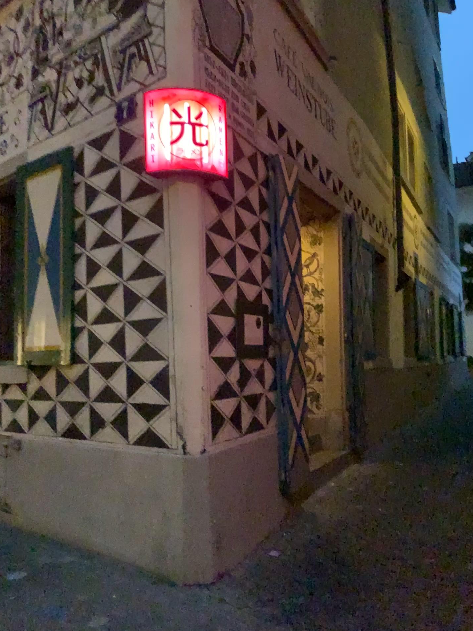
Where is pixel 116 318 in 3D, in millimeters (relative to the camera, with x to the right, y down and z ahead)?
(-813, 19, 3566)

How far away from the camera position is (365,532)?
3731 millimetres

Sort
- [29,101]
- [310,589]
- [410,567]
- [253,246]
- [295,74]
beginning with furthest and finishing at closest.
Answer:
[295,74], [29,101], [253,246], [410,567], [310,589]

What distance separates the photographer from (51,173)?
4068mm

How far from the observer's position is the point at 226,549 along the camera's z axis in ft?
10.7

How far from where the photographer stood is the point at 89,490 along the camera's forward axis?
3.65 m

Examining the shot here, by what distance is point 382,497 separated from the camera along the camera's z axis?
14.6 ft

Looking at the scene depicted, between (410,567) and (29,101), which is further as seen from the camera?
(29,101)

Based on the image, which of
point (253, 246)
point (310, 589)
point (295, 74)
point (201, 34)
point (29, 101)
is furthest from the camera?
point (295, 74)

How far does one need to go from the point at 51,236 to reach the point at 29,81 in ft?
4.74

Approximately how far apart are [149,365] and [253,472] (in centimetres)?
106

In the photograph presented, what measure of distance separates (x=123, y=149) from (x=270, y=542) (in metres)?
2.85

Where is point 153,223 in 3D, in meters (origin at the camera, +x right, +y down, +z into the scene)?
(-0.54, -0.60, 3.41)

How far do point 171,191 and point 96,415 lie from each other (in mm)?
1619

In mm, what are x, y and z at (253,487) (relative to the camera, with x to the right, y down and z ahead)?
(115, 1177, 3623)

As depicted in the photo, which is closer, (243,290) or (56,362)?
(243,290)

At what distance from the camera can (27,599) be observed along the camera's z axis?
2.85 metres

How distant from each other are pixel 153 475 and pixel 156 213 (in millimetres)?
1651

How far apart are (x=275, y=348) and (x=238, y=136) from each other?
1.59m

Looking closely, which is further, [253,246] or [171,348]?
[253,246]

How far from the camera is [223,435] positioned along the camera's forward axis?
3.38 meters

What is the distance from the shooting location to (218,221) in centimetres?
349

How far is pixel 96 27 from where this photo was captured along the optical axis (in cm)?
384
